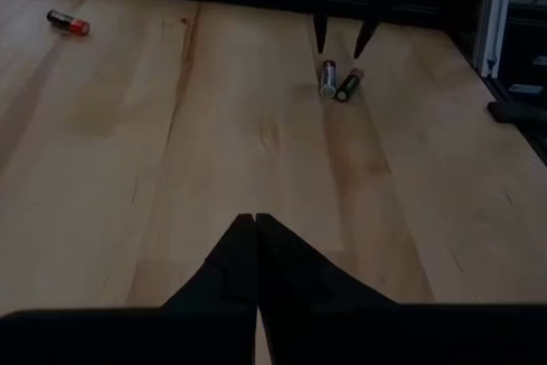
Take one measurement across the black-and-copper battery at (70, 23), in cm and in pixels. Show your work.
Real size ≈ 4.9 cm
Edges: (48, 15), (89, 30)
Apparent size = √((89 - 48)² + (30 - 15)²) = 44 px
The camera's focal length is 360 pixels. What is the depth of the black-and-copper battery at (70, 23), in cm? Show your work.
Distance from the camera = focal length · real size / apparent size = 360 · 4.9 / 44 = 40.1 cm
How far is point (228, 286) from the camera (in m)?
0.064
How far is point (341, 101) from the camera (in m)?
0.356
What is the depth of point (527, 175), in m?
0.309
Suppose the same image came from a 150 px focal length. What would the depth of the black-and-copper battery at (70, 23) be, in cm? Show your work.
Distance from the camera = focal length · real size / apparent size = 150 · 4.9 / 44 = 16.7 cm
